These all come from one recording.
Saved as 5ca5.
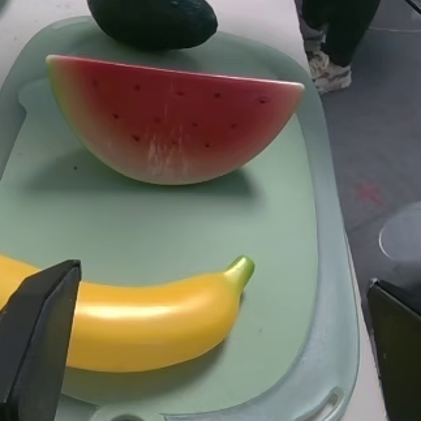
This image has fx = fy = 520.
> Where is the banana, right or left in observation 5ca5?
Left
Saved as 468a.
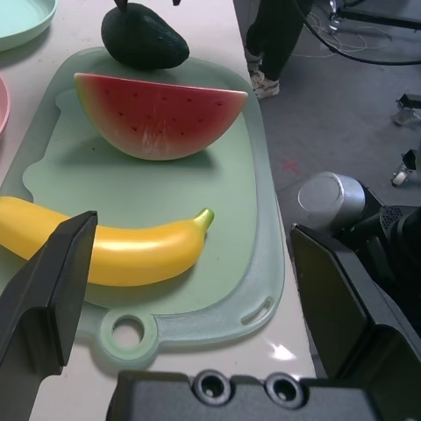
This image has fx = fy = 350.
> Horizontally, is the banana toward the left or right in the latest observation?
Left
